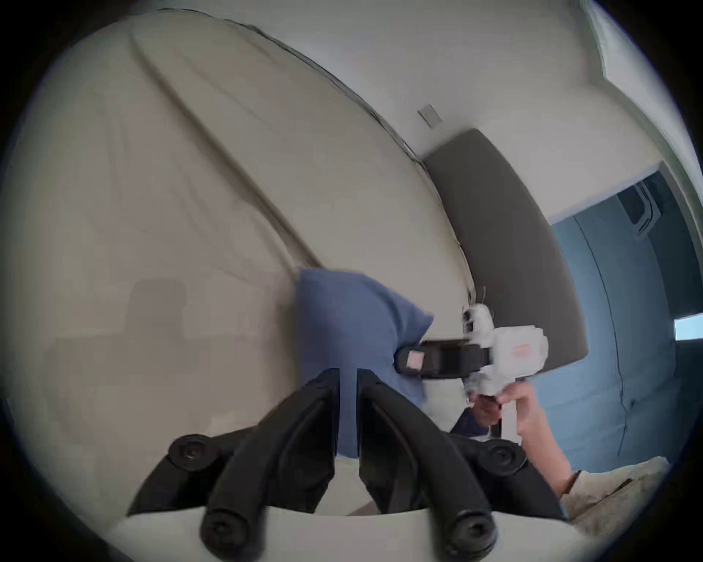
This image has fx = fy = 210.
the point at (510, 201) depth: 827 mm.
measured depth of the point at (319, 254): 248 mm.
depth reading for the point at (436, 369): 231 mm.
